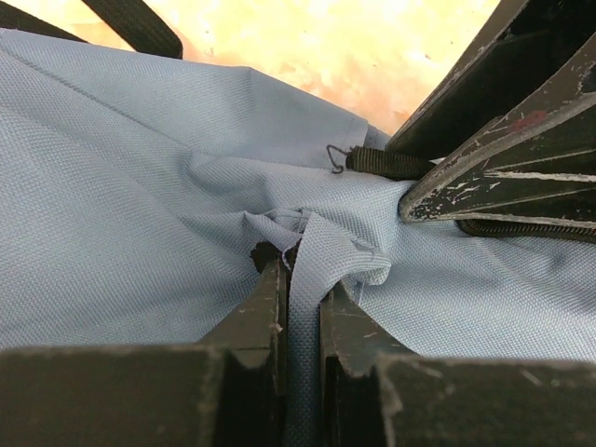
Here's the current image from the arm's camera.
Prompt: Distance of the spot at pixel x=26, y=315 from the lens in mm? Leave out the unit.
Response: 131

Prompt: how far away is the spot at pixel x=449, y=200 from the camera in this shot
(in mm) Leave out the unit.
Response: 150

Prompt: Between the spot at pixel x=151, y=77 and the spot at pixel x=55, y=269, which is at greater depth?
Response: spot at pixel x=151, y=77

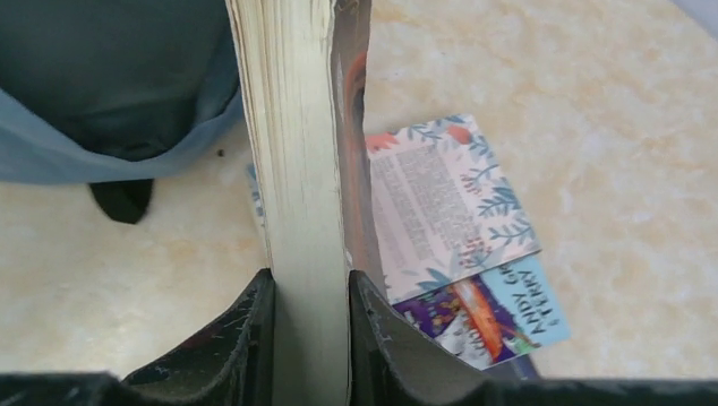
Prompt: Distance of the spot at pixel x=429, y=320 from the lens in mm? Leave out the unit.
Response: 365

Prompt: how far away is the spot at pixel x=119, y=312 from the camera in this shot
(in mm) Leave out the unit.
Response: 334

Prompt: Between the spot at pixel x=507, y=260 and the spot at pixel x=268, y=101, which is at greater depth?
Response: spot at pixel x=507, y=260

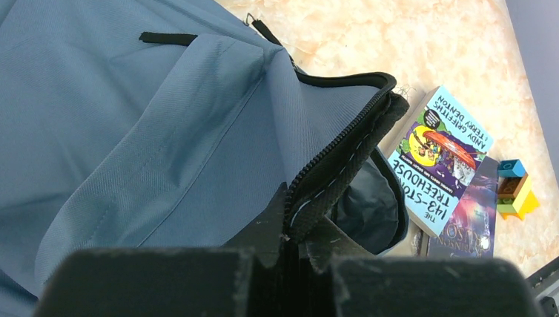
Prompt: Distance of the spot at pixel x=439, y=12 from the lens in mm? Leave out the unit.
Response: 569

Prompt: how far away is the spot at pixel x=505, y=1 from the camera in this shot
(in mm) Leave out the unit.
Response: 669

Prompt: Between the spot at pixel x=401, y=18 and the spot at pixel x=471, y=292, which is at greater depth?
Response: spot at pixel x=401, y=18

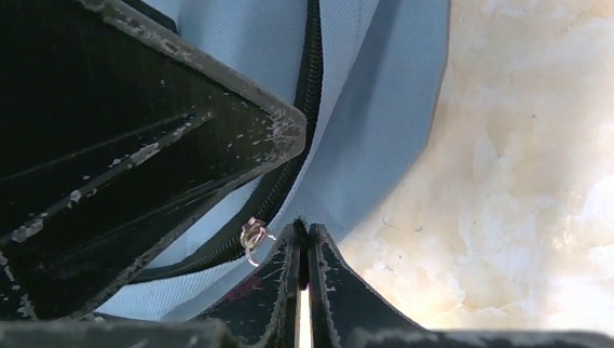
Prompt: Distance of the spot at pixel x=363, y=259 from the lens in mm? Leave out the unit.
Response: 231

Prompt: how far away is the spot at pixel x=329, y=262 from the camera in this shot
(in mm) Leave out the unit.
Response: 109

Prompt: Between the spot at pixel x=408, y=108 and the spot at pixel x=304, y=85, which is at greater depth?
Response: spot at pixel x=408, y=108

